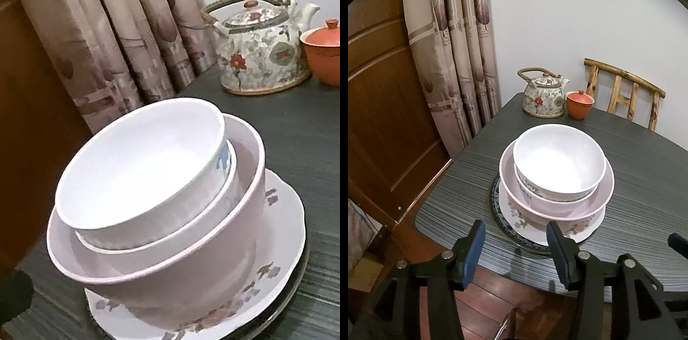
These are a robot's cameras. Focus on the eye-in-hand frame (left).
range the white bowl @ 141,173 to the flowered teapot @ 262,46 (inches): 10.8
range the red lidded cup @ 334,51 to the wide pink bowl @ 169,269 (inches): 14.0
range the surface at 205,51 to the flowered white plate @ 271,241 (inches): 33.2
range the surface at 71,92 to the surface at 250,96 (inches): 23.3
